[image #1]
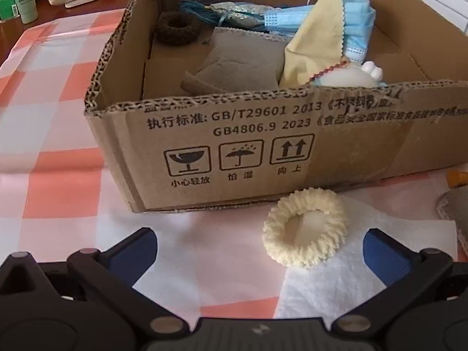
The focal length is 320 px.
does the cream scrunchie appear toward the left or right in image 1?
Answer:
Right.
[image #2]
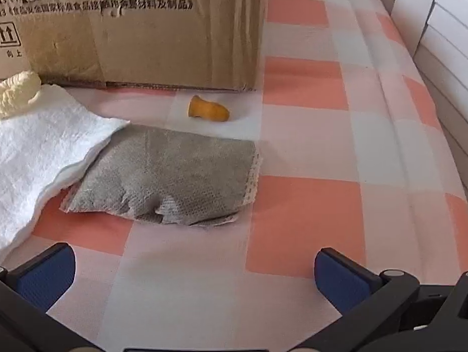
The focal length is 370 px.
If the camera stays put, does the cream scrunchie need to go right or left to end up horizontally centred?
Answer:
Right.
